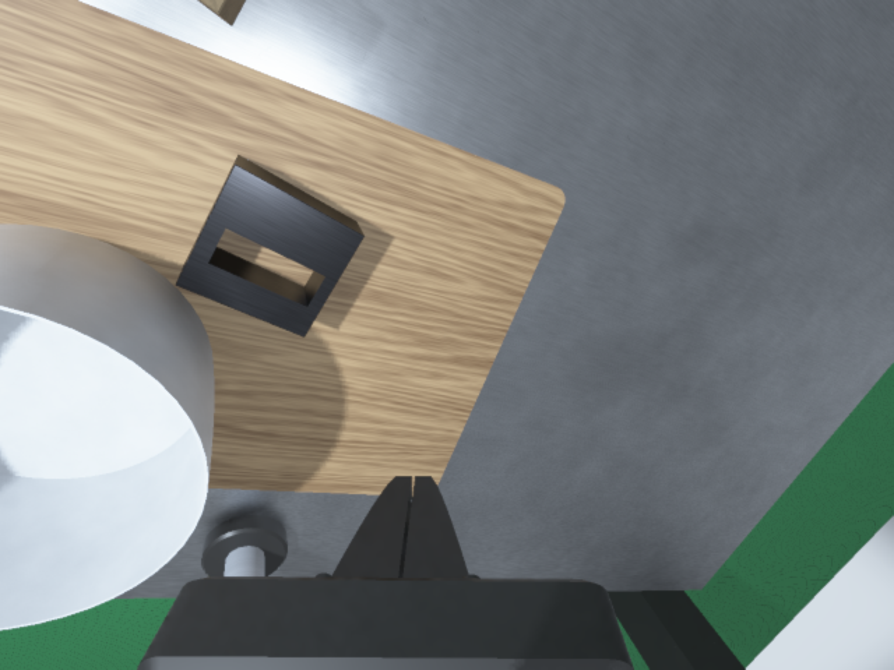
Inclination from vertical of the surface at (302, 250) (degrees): 90
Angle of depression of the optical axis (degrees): 56
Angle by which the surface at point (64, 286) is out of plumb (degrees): 2
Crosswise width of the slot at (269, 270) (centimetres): 3.0
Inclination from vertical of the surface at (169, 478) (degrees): 5
